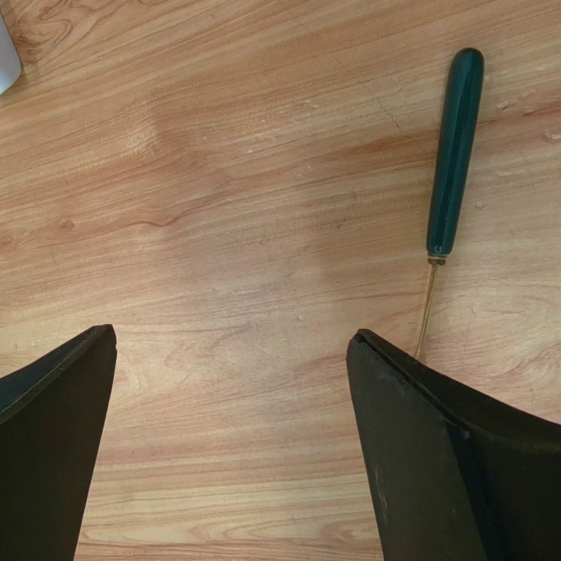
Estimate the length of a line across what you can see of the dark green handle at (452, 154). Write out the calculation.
Actual size ~ 8.2 cm
Edges: (437, 257), (469, 49)
Apparent size = sqrt((469 - 437)**2 + (257 - 49)**2) = 210 px
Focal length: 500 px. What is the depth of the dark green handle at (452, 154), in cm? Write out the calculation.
Depth = focal length * actual size / apparent size = 500 * 8.2 / 210 = 19.5 cm
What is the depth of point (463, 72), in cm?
19.6
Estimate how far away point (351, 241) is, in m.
0.231
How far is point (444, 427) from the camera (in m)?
0.079
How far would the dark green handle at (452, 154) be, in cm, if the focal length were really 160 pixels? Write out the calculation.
Depth = focal length * actual size / apparent size = 160 * 8.2 / 210 = 6.2 cm
